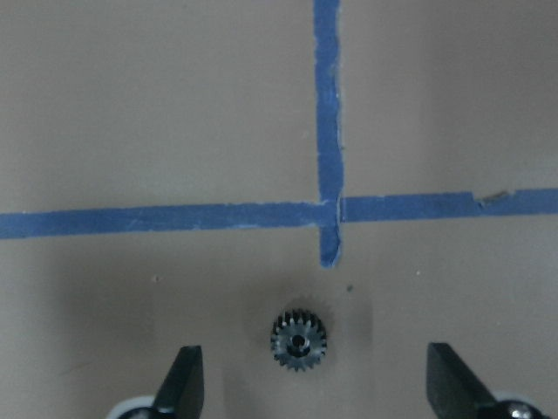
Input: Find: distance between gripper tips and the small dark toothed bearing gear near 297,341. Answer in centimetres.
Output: 0.9 cm
